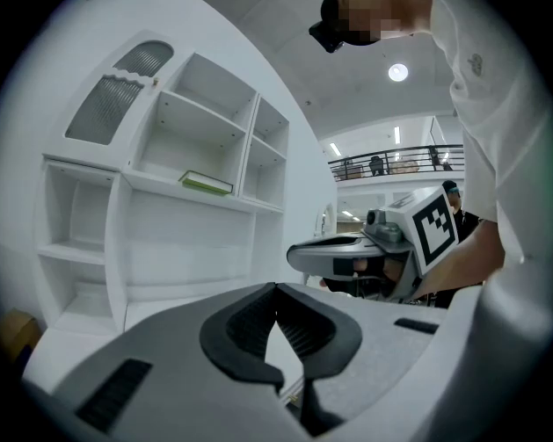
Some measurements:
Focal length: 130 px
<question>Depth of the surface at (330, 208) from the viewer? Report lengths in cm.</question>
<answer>175.4 centimeters</answer>
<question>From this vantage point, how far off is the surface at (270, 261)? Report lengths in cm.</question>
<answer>73.5 centimeters</answer>
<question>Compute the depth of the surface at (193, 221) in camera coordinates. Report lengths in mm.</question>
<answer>597 millimeters</answer>
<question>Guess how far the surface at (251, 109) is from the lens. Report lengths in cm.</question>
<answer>53.8 centimeters</answer>
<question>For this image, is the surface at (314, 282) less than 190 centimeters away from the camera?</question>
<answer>Yes</answer>
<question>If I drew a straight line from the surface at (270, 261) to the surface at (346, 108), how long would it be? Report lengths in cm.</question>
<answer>512.8 centimeters</answer>
